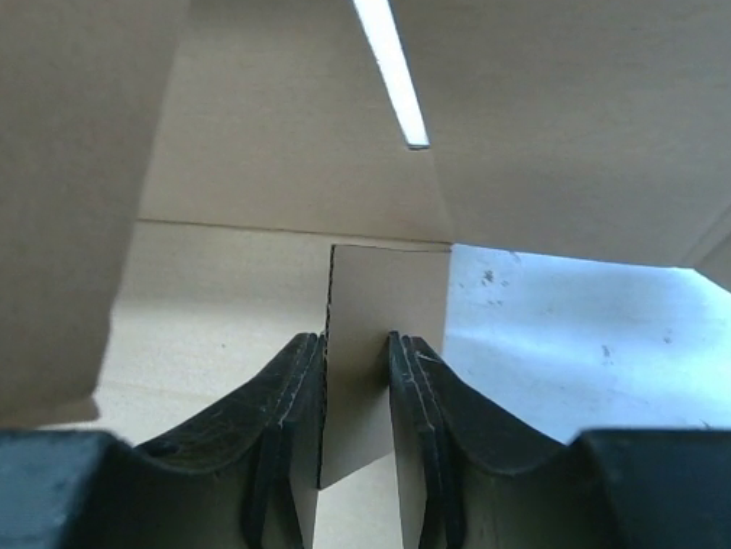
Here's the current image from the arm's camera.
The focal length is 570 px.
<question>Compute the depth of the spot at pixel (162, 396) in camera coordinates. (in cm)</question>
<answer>The spot at pixel (162, 396) sits about 20 cm away.</answer>
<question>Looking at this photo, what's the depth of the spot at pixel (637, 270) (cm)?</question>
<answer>The depth is 16 cm.</answer>
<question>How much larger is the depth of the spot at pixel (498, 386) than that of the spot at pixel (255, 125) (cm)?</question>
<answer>by 4 cm</answer>
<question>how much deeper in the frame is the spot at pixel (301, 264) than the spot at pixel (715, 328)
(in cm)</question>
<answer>It's 3 cm deeper.</answer>
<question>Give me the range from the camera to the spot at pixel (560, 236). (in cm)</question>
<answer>Its depth is about 15 cm.</answer>
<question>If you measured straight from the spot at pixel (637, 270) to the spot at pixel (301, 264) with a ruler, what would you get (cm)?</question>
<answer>roughly 10 cm</answer>
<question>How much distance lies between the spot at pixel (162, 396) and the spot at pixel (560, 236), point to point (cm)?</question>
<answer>Roughly 14 cm in a straight line.</answer>
